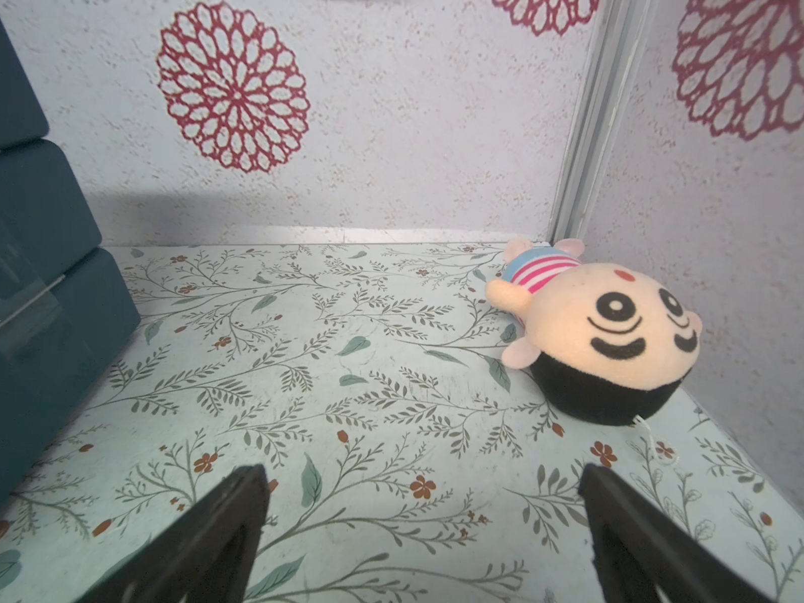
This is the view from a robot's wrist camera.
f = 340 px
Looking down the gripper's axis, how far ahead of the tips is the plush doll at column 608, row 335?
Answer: Approx. 119 mm.
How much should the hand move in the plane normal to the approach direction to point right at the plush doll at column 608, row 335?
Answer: 117 mm to the right / 29 mm down.
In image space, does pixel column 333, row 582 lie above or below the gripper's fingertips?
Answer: Below.
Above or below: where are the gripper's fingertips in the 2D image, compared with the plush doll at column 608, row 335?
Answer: Below.
